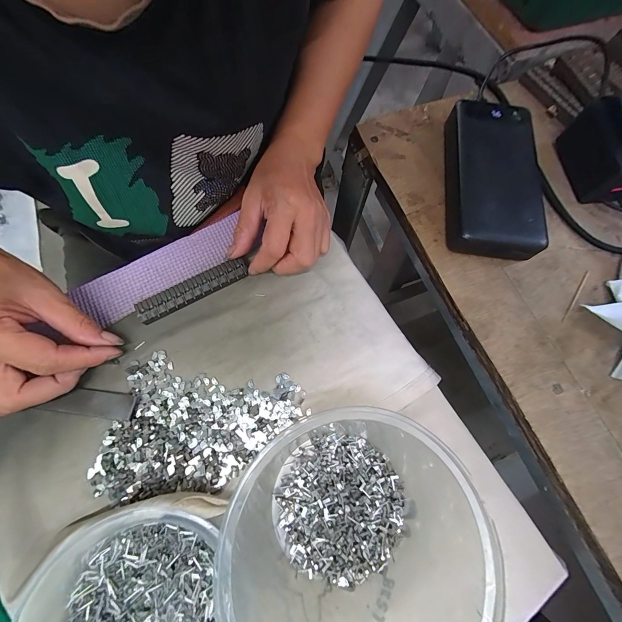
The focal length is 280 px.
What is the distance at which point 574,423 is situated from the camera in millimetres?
205

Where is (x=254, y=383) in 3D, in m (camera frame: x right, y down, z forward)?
(-0.046, 0.059, 0.229)

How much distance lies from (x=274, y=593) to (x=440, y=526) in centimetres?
12.5

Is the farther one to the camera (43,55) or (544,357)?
(544,357)

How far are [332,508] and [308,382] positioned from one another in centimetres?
9.1

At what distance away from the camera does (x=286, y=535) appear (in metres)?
0.204

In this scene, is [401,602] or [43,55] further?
[401,602]

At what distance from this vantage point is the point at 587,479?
0.635 ft

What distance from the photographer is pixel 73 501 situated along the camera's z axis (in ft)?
0.634

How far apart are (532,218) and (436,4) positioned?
0.530m

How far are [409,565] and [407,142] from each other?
0.361 meters

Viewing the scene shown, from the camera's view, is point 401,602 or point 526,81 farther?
point 526,81

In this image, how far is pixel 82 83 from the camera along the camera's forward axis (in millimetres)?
168

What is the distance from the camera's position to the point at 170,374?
227 mm

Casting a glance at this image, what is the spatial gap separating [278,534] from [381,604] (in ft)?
0.283

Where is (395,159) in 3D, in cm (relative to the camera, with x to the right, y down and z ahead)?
(8.3, -14.9, 27.6)

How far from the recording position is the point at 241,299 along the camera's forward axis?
0.818ft

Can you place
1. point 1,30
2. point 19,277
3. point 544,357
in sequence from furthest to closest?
1. point 544,357
2. point 19,277
3. point 1,30

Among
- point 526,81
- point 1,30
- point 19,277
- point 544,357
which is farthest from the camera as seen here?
point 526,81

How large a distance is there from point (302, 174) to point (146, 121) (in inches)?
4.71

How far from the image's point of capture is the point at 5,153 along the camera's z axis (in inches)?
7.57

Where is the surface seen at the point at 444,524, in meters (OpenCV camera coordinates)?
(0.098, 0.156, 0.205)

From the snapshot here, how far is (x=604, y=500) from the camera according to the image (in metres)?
0.189
